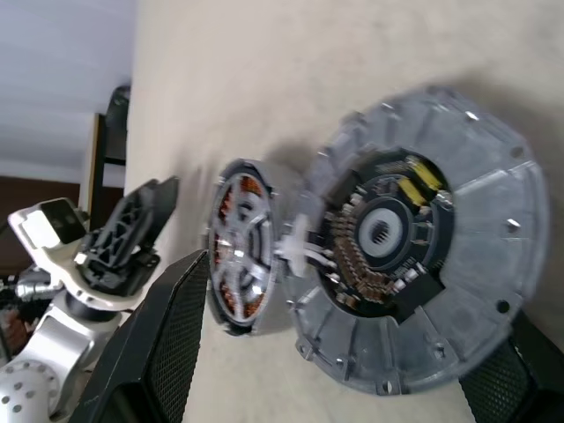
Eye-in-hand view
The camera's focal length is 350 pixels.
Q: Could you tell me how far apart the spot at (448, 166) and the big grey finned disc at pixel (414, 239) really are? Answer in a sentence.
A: It's about 2.1 centimeters.
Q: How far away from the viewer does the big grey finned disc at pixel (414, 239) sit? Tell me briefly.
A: Somewhere near 9.3 centimeters.
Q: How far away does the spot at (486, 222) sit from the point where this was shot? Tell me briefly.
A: 7.4 centimeters from the camera.
